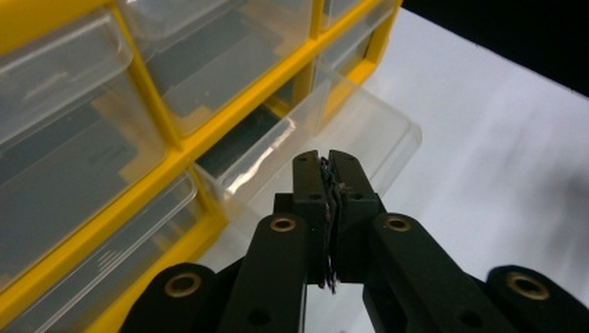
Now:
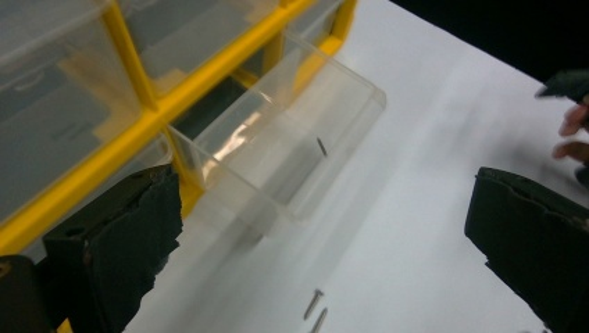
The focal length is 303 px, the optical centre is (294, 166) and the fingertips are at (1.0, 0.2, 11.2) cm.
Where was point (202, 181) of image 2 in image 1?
[226, 213]
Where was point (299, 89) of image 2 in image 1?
[329, 116]
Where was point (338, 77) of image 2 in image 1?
[370, 104]
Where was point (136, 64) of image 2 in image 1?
[159, 107]
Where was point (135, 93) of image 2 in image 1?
[159, 135]
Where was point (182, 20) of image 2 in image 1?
[207, 59]
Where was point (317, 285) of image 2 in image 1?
[342, 328]
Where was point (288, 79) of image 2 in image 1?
[317, 108]
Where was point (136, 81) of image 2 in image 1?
[160, 123]
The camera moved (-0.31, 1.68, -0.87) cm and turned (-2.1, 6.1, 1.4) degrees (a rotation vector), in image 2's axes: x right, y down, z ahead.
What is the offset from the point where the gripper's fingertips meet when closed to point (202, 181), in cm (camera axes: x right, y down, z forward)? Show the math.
Same point in image 1: (226, 213)
Lens distortion: small
With the camera's turn undone = (226, 213) rotated by (2.1, -6.1, -1.4) degrees = (193, 205)
Parallax in y = 205 - 181 = 24 px
Pixels from centre = 205 - 166 = 39 px
Depth = (focal length × move down - pixels from centre × move ahead) / parallax = (303 × 1.68 - 39 × (-0.87)) / 24 = (509.04 - (-33.93)) / 24 = 542.97 / 24 = 22.6 cm
Right of the camera = (x - centre x) × depth / focal length = (202 - 294) × 22.6 / 303 = -6.9 cm
Down from the camera = (y - centre y) × depth / focal length = (181 - 166) × 22.6 / 303 = 1.1 cm
Offset = (right, down, depth) - fingertips = (-6.9, 1.1, 22.6) - (1.0, 0.2, 11.2) = (-7.9, 0.9, 11.4) cm
If I closed now, would that point be between the fingertips? no
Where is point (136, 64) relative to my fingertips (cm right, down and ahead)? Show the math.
Same point in image 1: (159, 107)
Lens distortion: small
With the camera's turn undone = (159, 107) rotated by (2.1, -6.1, -1.4) degrees = (115, 96)
Parallax in y = 96 - 64 = 32 px
Pixels from centre = 96 - 166 = -70 px
Depth = (focal length × move down - pixels from centre × move ahead) / parallax = (303 × 1.68 - (-70) × (-0.87)) / 32 = (509.04 - 60.9) / 32 = 448.14 / 32 = 14.0 cm
Right of the camera = (x - centre x) × depth / focal length = (136 - 294) × 14.0 / 303 = -7.3 cm
Down from the camera = (y - centre y) × depth / focal length = (64 - 166) × 14.0 / 303 = -4.7 cm
Offset = (right, down, depth) - fingertips = (-7.3, -4.7, 14.0) - (1.0, 0.2, 11.2) = (-8.3, -4.9, 2.8) cm
If I closed now, would that point be between the fingertips? no
